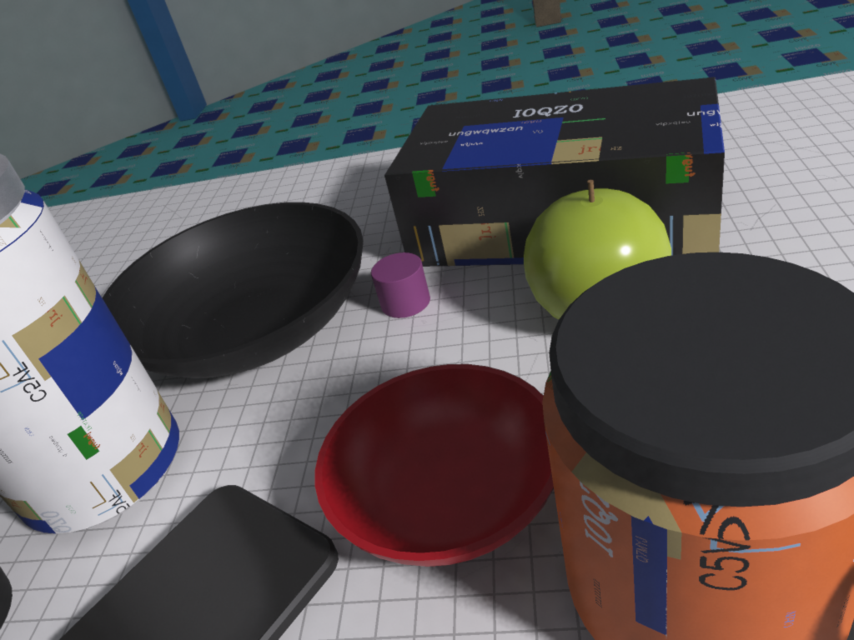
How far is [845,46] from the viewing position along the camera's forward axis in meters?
2.318

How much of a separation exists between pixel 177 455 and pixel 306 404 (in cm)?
6.5

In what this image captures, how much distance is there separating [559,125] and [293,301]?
18.3 centimetres

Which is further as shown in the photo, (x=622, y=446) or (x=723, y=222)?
(x=723, y=222)

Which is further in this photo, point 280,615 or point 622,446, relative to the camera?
point 280,615

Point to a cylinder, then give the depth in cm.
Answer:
(400, 285), 37.2 cm

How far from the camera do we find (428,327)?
1.227ft

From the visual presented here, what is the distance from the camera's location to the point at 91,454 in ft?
0.940

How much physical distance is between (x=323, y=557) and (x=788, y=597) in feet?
0.525

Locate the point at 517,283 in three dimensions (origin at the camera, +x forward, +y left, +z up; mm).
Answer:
(389, -50, 20)

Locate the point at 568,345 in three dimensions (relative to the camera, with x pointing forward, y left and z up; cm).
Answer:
(18.2, -3.7, -0.7)

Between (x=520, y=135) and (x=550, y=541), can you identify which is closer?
(x=550, y=541)

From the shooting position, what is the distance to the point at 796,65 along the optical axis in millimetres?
2277

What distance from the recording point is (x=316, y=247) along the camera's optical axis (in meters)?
0.431

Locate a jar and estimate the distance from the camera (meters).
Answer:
(706,450), 0.147 meters

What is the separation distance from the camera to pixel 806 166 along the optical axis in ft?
1.390

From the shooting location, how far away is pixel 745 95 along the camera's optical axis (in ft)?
1.694

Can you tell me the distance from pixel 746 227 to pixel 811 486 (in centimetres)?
27.3

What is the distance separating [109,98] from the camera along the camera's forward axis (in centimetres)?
300.6
